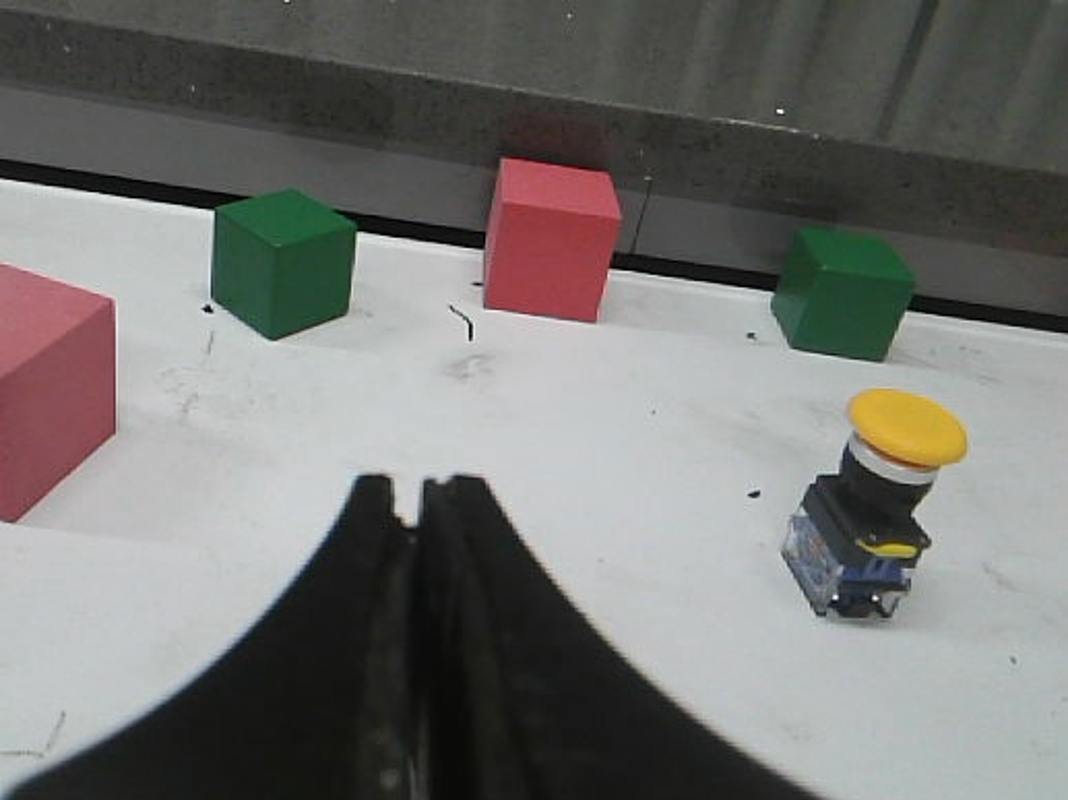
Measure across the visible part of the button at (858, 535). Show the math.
Actual size ~ 8.3 cm
Endpoints: (820, 615), (924, 397)
Apparent size = sqrt((924 - 820)**2 + (615 - 397)**2) = 242 px
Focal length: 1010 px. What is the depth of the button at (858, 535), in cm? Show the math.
Depth = focal length * actual size / apparent size = 1010 * 8.3 / 242 = 34.6 cm
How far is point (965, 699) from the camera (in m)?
0.332
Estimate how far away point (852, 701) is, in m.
0.324
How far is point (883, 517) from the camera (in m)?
0.343
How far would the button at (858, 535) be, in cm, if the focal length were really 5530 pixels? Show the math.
Depth = focal length * actual size / apparent size = 5530 * 8.3 / 242 = 189.7 cm
